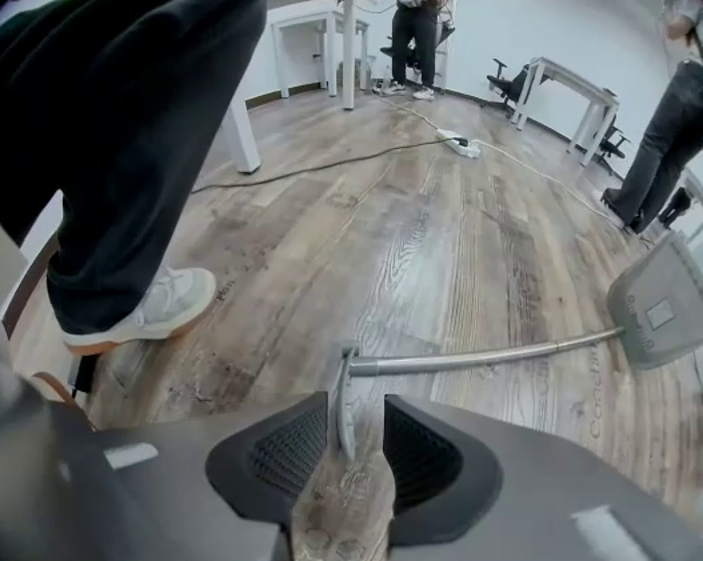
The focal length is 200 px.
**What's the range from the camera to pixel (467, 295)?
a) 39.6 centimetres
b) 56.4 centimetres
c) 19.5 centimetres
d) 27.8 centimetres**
d) 27.8 centimetres

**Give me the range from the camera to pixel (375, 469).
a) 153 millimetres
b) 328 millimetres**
a) 153 millimetres

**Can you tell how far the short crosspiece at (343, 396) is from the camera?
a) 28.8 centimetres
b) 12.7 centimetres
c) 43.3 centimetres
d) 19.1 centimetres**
d) 19.1 centimetres

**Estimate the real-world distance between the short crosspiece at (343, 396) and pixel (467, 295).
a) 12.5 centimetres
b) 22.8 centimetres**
b) 22.8 centimetres

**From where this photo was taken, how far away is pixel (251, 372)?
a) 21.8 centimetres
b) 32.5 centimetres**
a) 21.8 centimetres

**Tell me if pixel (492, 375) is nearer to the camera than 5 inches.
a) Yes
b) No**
b) No

